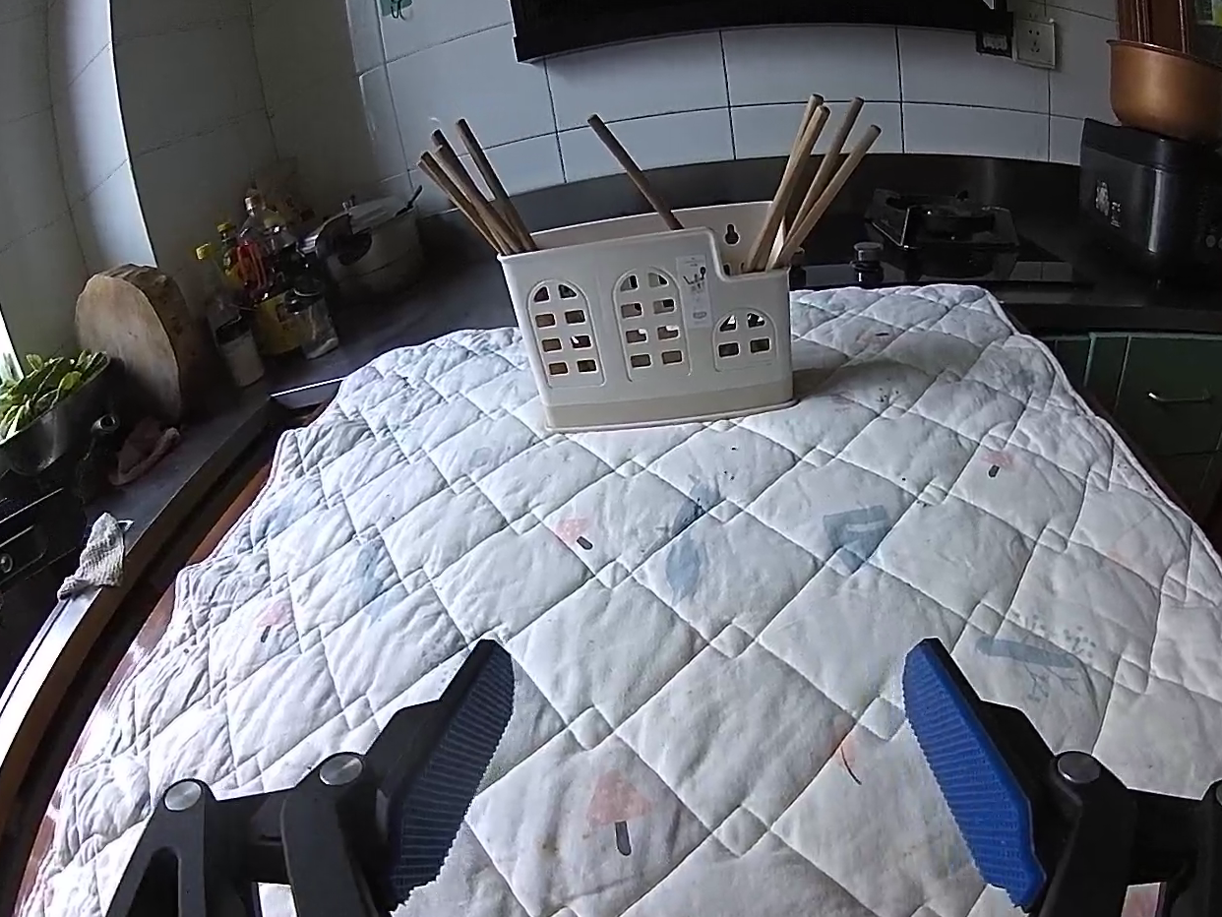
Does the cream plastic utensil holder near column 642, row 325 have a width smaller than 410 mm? Yep
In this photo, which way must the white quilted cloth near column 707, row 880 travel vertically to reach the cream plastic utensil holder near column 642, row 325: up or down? Up
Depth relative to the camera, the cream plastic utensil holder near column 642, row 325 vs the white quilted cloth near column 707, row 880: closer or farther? Farther
